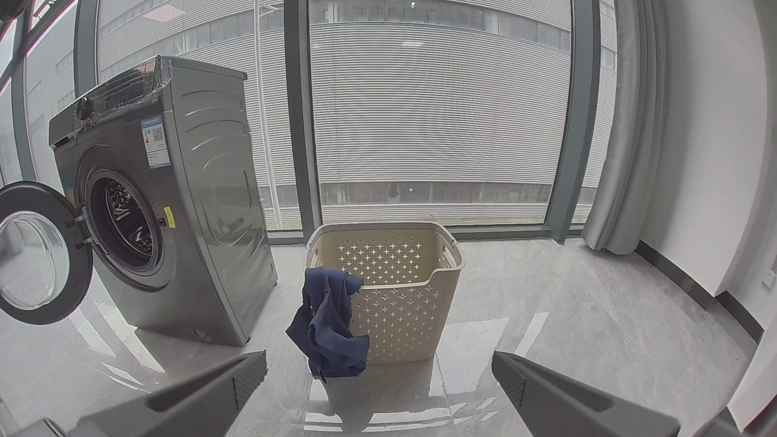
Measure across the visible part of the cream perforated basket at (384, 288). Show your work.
True size: about 41.2 cm
Opposite edges: (383, 223), (386, 363)
Apparent size = sqrt((386 - 383)^2 + (363 - 223)^2) = 140 px
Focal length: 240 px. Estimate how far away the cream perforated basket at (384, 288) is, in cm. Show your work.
Depth = focal length * true size / apparent size = 240 * 41.2 / 140 = 70.6 cm
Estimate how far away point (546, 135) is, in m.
1.147
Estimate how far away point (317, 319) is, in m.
0.426
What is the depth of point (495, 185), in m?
1.282
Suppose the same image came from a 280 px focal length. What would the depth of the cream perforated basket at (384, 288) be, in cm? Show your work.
Depth = focal length * true size / apparent size = 280 * 41.2 / 140 = 82.4 cm
